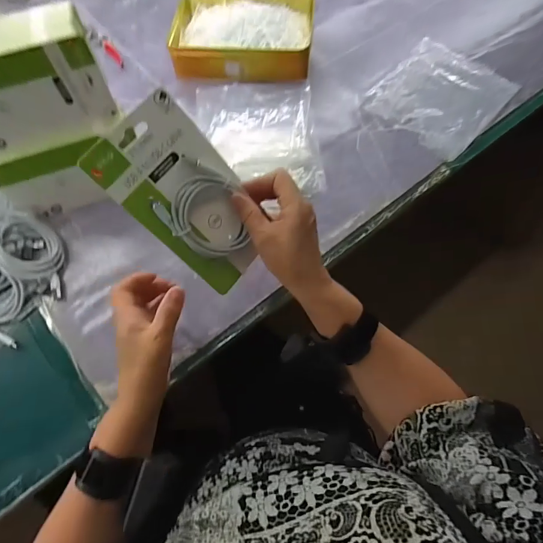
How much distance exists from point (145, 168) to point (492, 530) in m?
0.36

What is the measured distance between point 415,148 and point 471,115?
0.12m

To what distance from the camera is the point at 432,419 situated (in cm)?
32.4

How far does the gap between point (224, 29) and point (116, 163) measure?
49.9cm

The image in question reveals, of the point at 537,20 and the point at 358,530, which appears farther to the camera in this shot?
the point at 537,20

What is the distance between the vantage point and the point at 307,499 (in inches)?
10.59

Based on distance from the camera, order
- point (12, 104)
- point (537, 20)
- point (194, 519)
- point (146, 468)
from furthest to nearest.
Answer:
point (537, 20)
point (12, 104)
point (146, 468)
point (194, 519)

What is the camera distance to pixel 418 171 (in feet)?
1.80

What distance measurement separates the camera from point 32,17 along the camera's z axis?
15.29 inches

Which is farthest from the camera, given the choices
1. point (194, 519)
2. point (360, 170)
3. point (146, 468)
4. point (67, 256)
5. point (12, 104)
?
point (360, 170)

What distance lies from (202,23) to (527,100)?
0.60 m

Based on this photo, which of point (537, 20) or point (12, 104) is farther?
point (537, 20)

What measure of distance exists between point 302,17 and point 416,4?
0.986 feet

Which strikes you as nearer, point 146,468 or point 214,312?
point 146,468

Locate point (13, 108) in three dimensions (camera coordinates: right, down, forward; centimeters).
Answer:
(-29.7, -18.7, 40.5)

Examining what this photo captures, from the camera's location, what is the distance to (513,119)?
599mm

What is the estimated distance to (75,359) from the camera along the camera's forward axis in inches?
17.09

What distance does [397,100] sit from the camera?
615 millimetres

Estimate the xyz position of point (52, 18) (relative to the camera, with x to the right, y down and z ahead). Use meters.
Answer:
(-0.239, -0.276, 0.385)

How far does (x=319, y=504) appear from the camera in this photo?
0.26 metres

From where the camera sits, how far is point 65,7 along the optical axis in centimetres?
39.4

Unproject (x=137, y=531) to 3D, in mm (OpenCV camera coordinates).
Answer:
(-119, 233, 315)

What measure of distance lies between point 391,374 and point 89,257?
1.372 feet
